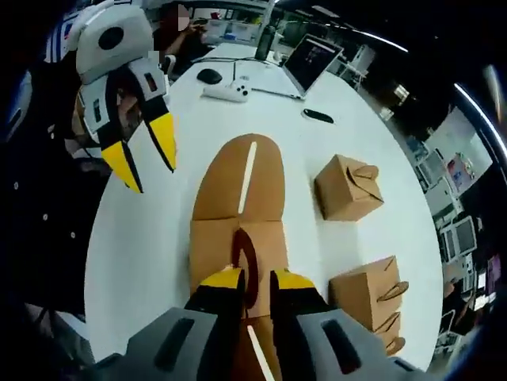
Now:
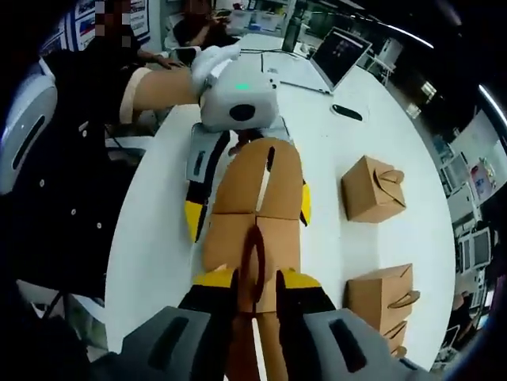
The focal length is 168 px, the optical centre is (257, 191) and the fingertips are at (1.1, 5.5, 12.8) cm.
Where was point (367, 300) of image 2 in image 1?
[353, 296]
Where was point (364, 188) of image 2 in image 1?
[338, 186]
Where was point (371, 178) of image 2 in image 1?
[345, 175]
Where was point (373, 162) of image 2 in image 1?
[346, 160]
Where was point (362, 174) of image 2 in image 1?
[335, 172]
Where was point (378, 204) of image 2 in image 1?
[354, 200]
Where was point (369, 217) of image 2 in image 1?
[346, 214]
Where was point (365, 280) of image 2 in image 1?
[349, 276]
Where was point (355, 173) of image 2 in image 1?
[328, 172]
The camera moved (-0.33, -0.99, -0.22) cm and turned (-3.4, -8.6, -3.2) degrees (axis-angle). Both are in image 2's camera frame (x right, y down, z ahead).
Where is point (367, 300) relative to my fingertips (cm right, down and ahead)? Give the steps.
In image 1: (353, 296)
Lens distortion: too large to triangulate
Depth: about 16.5 cm
Right of the camera: about 16.1 cm
Down from the camera: about 15.9 cm
From the fingertips = (right, down, depth) - fingertips = (16.1, 15.9, 16.5) - (1.1, 5.5, 12.8) = (15.0, 10.4, 3.7) cm
Between the fingers? no
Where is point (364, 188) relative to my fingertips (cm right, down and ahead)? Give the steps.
In image 1: (338, 186)
Lens distortion: too large to triangulate
Depth: about 24.1 cm
Right of the camera: about 18.0 cm
Down from the camera: about -0.5 cm
From the fingertips = (right, down, depth) - fingertips = (18.0, -0.5, 24.1) - (1.1, 5.5, 12.8) = (16.9, -6.0, 11.3) cm
Between the fingers? no
